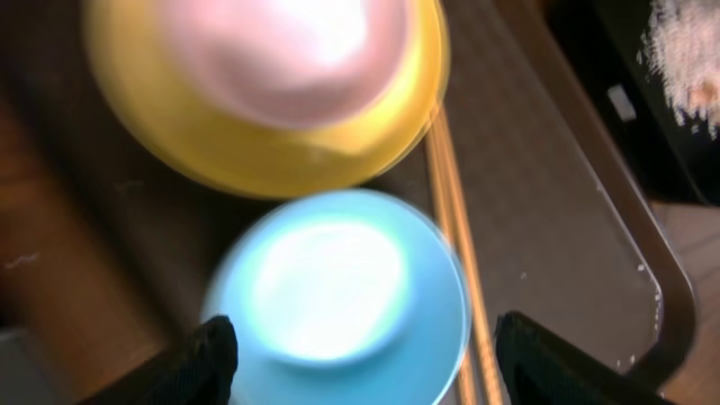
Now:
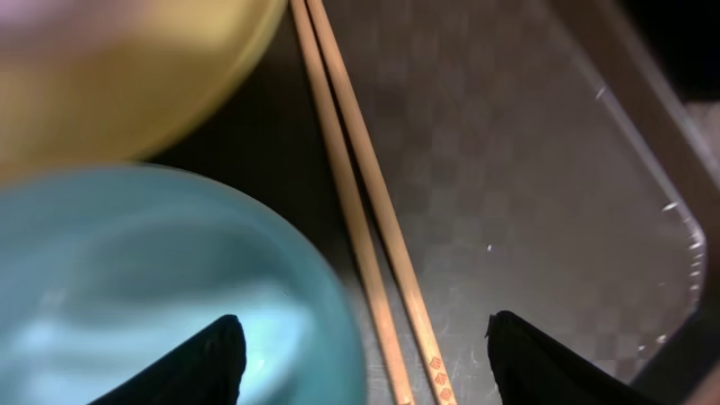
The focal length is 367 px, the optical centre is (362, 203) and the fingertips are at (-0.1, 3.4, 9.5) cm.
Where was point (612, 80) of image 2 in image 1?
[605, 182]
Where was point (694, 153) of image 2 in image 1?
[658, 233]
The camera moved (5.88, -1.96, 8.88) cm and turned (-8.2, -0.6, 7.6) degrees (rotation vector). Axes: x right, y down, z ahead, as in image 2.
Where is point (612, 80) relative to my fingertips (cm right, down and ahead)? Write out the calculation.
Match in image 1: (605, 182)
Lens distortion: small
Corrected for the turn = (605, 182) rotated by (8.2, 0.6, -7.6) degrees = (608, 95)
Shift in y = 95 - 80 = 15 px
Pixels from centre = 95 - 203 = -108 px
Depth = (focal length * move down - pixels from centre * move ahead) / shift = (367 * (-1.96) - (-108) * 8.88) / 15 = (-719.32 - (-959.04)) / 15 = 239.72 / 15 = 16.0 cm
Right of the camera = (x - centre x) * depth / focal length = (612 - 362) * 16.0 / 367 = 10.9 cm
Down from the camera = (y - centre y) * depth / focal length = (80 - 203) * 16.0 / 367 = -5.4 cm
From the fingertips = (right, down, depth) - fingertips = (10.9, -5.4, 16.0) - (-0.1, 3.4, 9.5) = (11.0, -8.8, 6.5) cm
Between the fingers? no
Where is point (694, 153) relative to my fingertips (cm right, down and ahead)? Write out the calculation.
Match in image 1: (658, 233)
Lens distortion: small
Corrected for the turn = (658, 233) rotated by (8.2, 0.6, -7.6) degrees = (664, 140)
Shift in x = 664 - 694 = -30 px
Pixels from centre = 664 - 362 = 302 px
Depth = (focal length * move right - pixels from centre * move ahead) / shift = (367 * 5.88 - 302 * 8.88) / (-30) = (2157.96 - 2681.76) / (-30) = -523.8 / (-30) = 17.5 cm
Right of the camera: about 16.1 cm
Down from the camera: about -2.4 cm
From the fingertips = (right, down, depth) - fingertips = (16.1, -2.4, 17.5) - (-0.1, 3.4, 9.5) = (16.2, -5.8, 8.0) cm
Between the fingers? no
